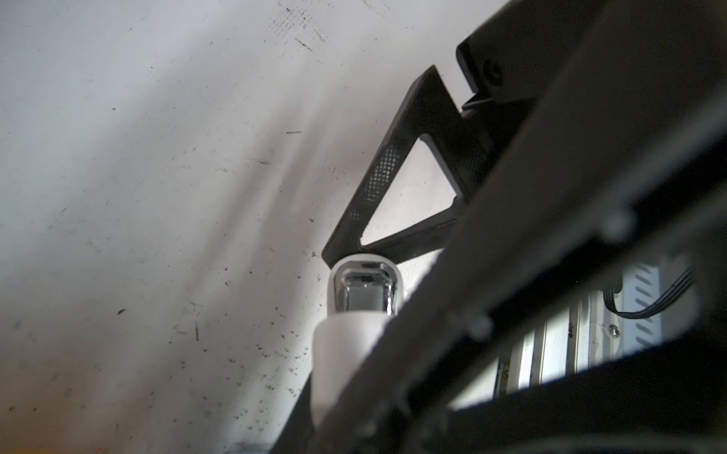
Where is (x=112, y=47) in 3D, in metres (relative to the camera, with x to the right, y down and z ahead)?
(-0.206, -0.135, 0.211)

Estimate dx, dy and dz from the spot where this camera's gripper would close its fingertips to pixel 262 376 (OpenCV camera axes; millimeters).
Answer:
(-63, 42, 69)

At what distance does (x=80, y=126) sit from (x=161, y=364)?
172 millimetres

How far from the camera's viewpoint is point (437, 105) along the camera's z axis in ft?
0.312

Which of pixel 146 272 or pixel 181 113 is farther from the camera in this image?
pixel 181 113

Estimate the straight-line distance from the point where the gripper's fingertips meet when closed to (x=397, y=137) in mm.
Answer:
81

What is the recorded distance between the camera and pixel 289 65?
24.0 centimetres

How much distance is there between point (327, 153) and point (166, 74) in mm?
147

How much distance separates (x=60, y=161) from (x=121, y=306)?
0.355 ft

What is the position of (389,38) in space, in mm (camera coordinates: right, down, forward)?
(30, -185, 276)

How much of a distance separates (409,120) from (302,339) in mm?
148

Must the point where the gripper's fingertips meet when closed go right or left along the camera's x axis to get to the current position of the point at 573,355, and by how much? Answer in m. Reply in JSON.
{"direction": "right", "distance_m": 0.174}

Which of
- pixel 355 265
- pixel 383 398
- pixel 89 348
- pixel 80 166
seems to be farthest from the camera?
pixel 80 166

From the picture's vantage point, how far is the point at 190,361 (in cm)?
15.8

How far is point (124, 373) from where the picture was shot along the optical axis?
0.492 feet

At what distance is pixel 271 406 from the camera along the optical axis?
15.9 centimetres

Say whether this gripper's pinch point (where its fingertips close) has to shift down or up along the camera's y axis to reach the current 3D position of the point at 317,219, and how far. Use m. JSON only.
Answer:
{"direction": "up", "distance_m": 0.053}

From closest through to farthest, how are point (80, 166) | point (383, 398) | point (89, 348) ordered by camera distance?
1. point (383, 398)
2. point (89, 348)
3. point (80, 166)

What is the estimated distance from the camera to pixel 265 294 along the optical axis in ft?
0.582

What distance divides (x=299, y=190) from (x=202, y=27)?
0.175 m

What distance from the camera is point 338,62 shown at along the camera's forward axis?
0.826 feet

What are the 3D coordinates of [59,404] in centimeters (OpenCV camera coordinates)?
(-16.7, 9.5, 14.1)

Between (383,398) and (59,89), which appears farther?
(59,89)

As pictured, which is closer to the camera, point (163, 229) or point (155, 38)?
point (163, 229)

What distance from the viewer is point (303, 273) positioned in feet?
0.612

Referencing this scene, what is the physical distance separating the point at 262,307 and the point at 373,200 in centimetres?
12.2

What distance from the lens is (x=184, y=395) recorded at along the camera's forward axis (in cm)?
15.2
